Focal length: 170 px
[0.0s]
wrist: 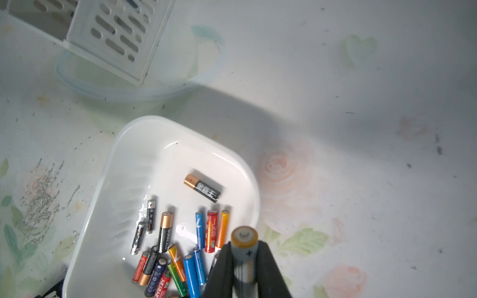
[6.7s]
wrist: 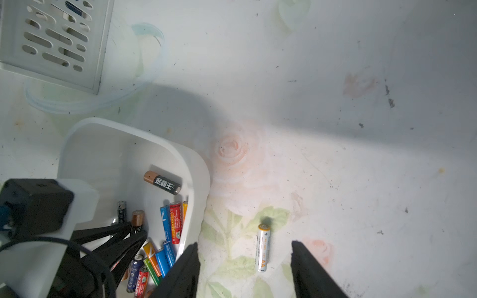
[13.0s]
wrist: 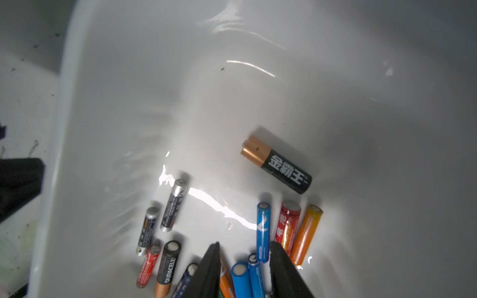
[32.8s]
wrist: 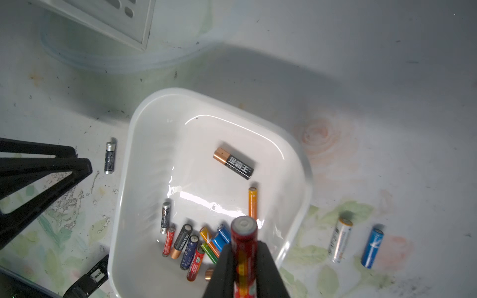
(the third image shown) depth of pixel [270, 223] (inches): 5.2
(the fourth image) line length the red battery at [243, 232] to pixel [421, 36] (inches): 8.7
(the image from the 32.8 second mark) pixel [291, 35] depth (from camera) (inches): 6.7
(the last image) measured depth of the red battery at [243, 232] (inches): 3.2
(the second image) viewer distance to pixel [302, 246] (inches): 3.5
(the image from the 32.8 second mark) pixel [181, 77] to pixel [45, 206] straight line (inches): 6.4
